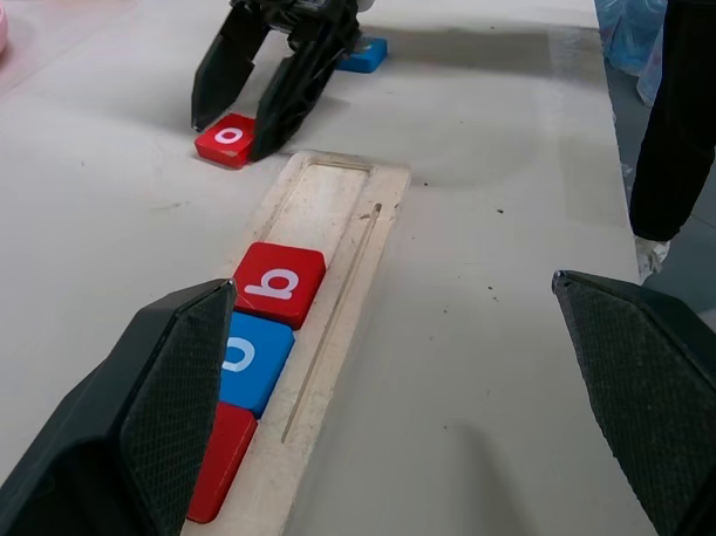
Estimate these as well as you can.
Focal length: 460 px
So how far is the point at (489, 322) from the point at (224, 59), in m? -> 0.193 m
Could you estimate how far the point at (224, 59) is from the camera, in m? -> 0.243 m
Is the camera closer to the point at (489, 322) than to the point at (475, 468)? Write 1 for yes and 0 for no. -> 0
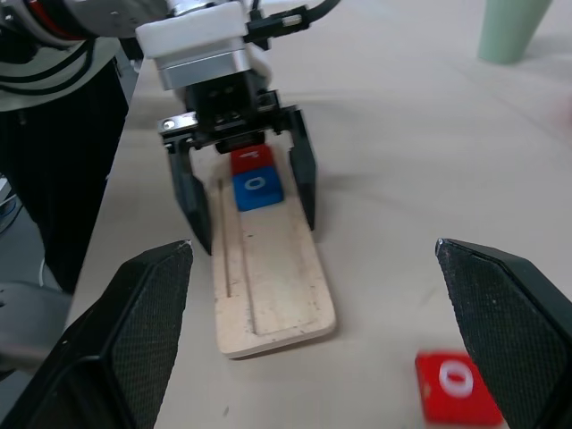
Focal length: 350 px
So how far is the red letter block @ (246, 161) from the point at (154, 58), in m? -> 0.112 m
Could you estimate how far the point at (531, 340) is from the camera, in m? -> 0.064 m
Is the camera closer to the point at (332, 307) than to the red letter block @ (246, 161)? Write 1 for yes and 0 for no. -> 1
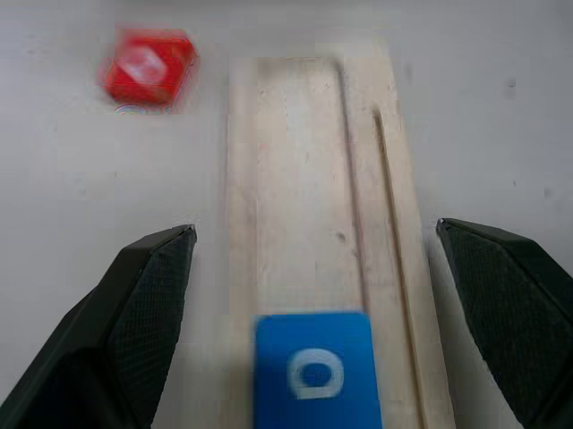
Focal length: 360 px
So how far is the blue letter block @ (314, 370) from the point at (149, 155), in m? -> 0.091 m
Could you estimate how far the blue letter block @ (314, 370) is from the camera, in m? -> 0.087 m
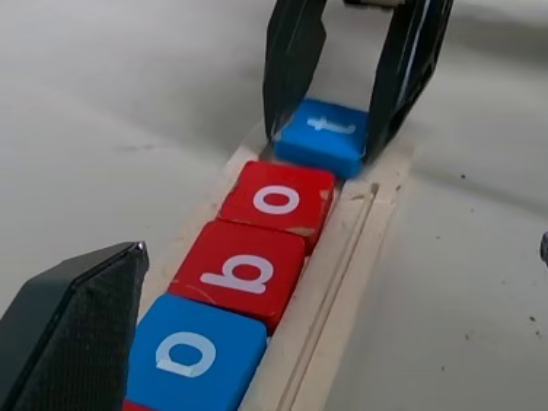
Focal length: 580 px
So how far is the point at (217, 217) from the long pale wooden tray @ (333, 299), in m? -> 0.045 m
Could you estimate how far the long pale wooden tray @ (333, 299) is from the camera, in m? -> 0.157 m
